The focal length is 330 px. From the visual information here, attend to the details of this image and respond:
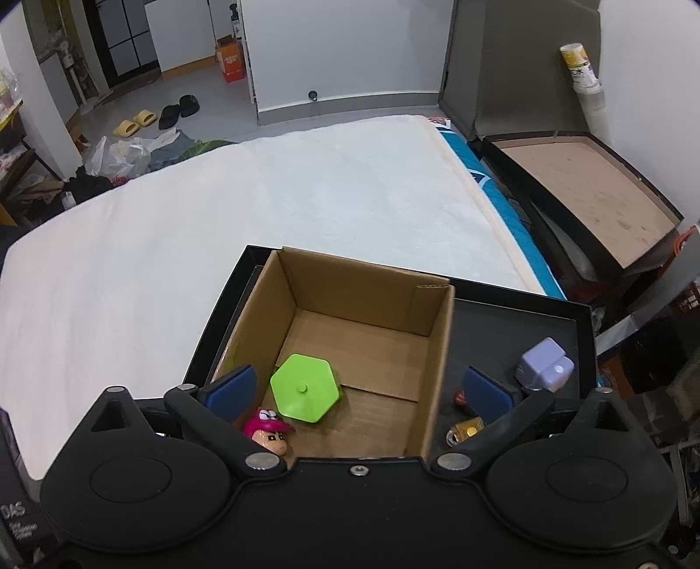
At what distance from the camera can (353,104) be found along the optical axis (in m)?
1.419

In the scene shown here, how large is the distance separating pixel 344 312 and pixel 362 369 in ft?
0.196

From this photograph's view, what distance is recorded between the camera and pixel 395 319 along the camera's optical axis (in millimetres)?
312

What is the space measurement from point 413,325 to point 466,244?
0.159 m

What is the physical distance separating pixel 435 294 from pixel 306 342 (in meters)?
0.138

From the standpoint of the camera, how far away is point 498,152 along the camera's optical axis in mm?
510

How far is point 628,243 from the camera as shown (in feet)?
1.418

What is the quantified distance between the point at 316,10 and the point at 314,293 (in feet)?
4.382

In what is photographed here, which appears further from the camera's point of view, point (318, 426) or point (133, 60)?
point (133, 60)

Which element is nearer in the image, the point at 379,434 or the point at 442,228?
the point at 379,434

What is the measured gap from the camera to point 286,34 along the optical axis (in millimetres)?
1042

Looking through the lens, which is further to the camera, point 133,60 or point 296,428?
point 133,60

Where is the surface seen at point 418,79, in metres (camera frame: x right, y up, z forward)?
(0.290, 1.047, 1.367)

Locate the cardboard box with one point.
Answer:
(431, 350)

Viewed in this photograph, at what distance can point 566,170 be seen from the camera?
0.547 m

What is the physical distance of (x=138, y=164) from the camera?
1.020 meters

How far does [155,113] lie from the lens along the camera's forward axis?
1545 millimetres

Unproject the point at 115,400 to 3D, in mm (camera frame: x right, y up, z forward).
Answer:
(-68, -31, 69)
